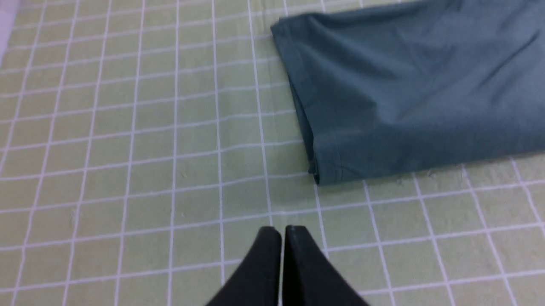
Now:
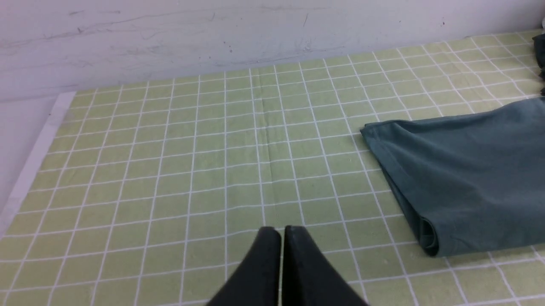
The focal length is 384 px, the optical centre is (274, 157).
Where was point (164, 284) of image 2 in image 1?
[153, 206]
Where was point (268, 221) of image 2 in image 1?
[268, 134]
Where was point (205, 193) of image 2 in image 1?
[194, 99]
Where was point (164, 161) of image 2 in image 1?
[144, 58]
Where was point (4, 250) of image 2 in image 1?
out of view
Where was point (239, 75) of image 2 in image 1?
out of view
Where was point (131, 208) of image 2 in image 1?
[110, 117]
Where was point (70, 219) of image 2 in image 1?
[42, 130]
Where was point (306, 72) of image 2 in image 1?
out of view
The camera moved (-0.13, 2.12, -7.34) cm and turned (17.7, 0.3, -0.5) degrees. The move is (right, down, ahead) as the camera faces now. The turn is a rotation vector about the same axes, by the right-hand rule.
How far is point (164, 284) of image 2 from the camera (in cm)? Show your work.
Same point in image 1: (153, 206)
Lens distortion: small
Corrected for the turn = (153, 206) rotated by (-17.7, -0.3, 0.5) degrees = (138, 335)
Shift in y = 335 - 284 = 51 px
Pixels from centre = 335 - 157 = 178 px
Depth = (focal length · move down - pixels from centre · move ahead) / shift = (384 · 2.12 - 178 · (-7.34)) / 51 = (814.08 - (-1306.52)) / 51 = 2120.6 / 51 = 41.6 cm
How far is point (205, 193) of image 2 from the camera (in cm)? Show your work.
Same point in image 1: (194, 99)
Lens distortion: small
Corrected for the turn = (194, 99) rotated by (-17.7, -0.3, 0.5) degrees = (192, 218)
Shift in y = 218 - 193 = 25 px
Pixels from centre = 218 - 157 = 61 px
Depth = (focal length · move down - pixels from centre · move ahead) / shift = (384 · 2.12 - 61 · (-7.34)) / 25 = (814.08 - (-447.74)) / 25 = 1261.82 / 25 = 50.5 cm
